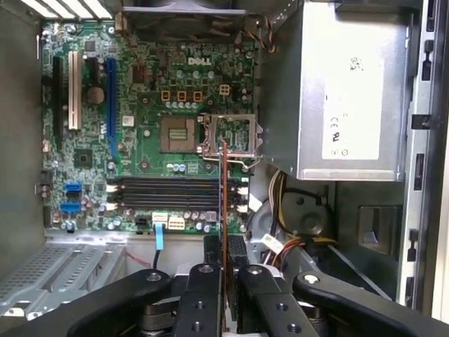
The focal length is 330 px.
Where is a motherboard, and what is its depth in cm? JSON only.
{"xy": [140, 114], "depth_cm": 37.7}
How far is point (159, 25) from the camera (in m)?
0.275
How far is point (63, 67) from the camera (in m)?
0.370
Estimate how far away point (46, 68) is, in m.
0.371
